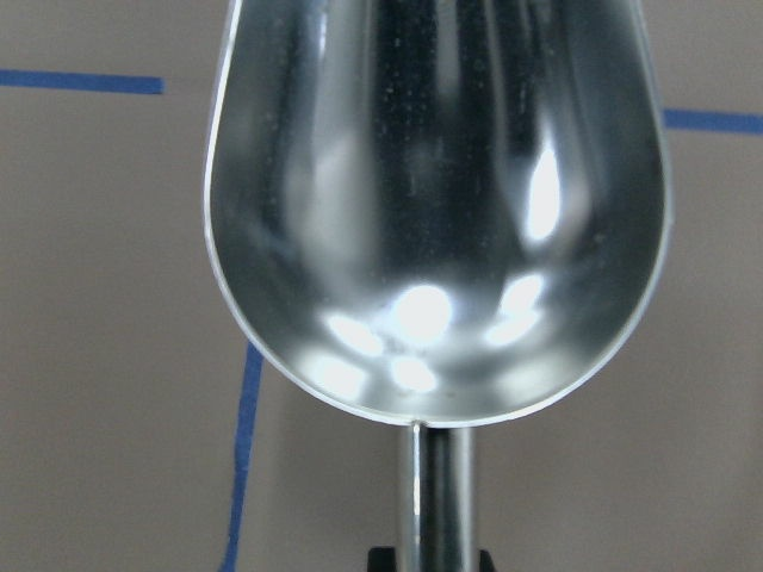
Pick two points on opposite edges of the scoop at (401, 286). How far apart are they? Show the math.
True size ≈ 8.6 cm
Edges: (221, 286), (653, 286)
Size in the image = 653 - 221 = 432 px
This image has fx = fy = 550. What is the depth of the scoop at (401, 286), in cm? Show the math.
Depth = focal length × true size / size in the image = 550 × 8.6 / 432 = 10.9 cm
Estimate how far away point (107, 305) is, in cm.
30.4
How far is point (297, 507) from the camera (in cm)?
28.5
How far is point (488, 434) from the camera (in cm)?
27.7
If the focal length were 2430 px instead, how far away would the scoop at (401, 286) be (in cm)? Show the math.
Depth = focal length × true size / size in the image = 2430 × 8.6 / 432 = 48.4 cm
